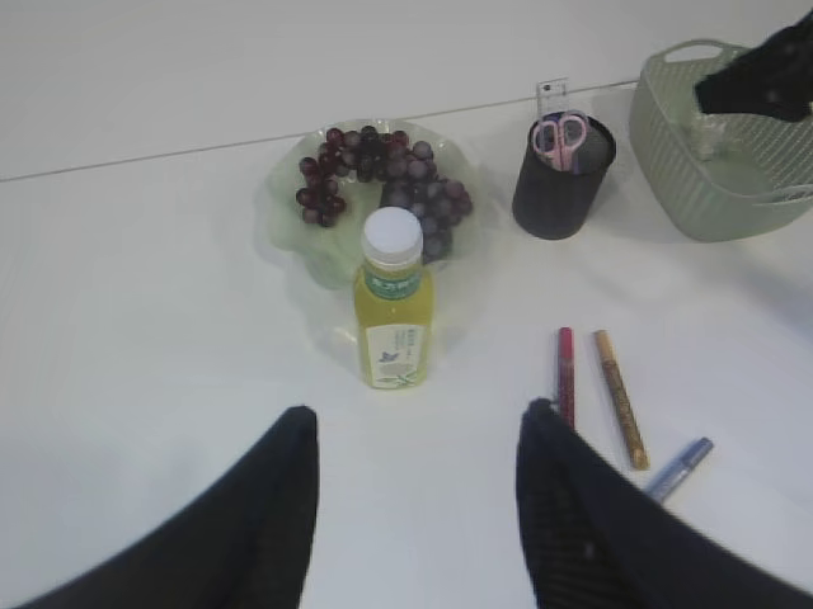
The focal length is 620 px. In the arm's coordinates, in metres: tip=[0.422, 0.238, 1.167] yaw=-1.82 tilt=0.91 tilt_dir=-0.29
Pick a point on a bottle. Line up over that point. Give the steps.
Bottle: at (391, 305)
Where the gripper would land: (382, 604)
Error right in the image ≈ 0.000 m
Error up in the image ≈ 0.179 m
Image right, in the arm's axes = (cos(yaw), sin(yaw)) = (cos(-1.82), sin(-1.82)) = (-0.247, -0.969)
Image up, in the arm's axes = (-sin(yaw), cos(yaw)) = (0.969, -0.247)
Move = error right × image right + error up × image up = 0.000 × (-0.247, -0.969) + 0.179 × (0.969, -0.247) = (0.173, -0.044) m
New position = tip + move = (0.422, 0.238) + (0.173, -0.044) = (0.595, 0.194) m
Distance to move = √(0.173² + (-0.044)²) = 0.179 m
Lined up before moving (within 0.02 m)? 0.179 ≥ 0.02, so no
